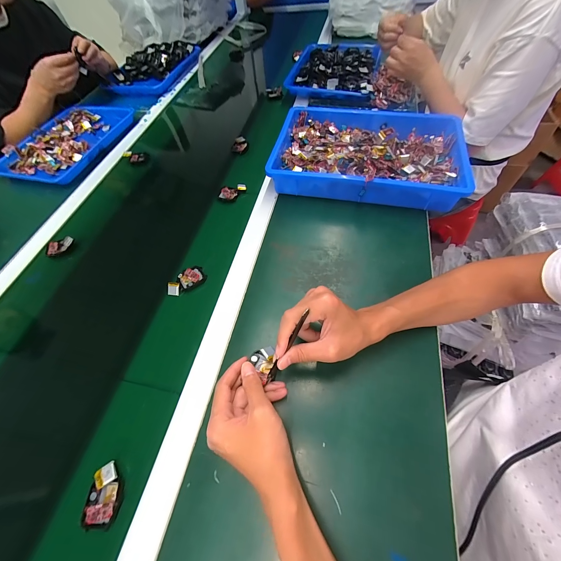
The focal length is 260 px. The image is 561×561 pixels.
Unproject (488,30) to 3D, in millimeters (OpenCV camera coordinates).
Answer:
(460, -549, 549)

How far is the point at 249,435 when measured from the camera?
0.256 m

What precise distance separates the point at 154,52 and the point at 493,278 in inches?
47.18

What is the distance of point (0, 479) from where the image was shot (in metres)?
0.569

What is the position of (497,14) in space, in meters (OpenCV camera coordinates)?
(0.462, -0.566, 0.529)

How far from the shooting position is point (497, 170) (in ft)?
2.422

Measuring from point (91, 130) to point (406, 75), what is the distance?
87.7cm

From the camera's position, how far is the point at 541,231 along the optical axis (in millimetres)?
527

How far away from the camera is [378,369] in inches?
13.84

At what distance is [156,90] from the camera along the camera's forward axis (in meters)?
0.814

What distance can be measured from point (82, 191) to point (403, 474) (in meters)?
0.798

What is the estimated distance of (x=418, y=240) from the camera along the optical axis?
0.457 meters

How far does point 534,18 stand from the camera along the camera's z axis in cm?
46.0

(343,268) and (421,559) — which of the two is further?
(343,268)

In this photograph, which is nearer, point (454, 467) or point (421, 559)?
point (421, 559)

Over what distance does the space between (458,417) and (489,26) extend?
0.801 metres

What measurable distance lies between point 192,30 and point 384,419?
54.13 inches

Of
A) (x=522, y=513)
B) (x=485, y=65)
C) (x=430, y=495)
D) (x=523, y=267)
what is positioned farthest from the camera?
(x=485, y=65)

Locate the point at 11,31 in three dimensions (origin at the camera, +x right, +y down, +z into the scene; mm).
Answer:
(-803, -747, 780)

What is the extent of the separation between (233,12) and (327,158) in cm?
120.0

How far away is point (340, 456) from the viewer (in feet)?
0.999

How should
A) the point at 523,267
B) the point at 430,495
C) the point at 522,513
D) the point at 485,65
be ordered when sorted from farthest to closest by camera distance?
the point at 485,65, the point at 523,267, the point at 430,495, the point at 522,513

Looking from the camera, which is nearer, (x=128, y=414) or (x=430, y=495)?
(x=430, y=495)
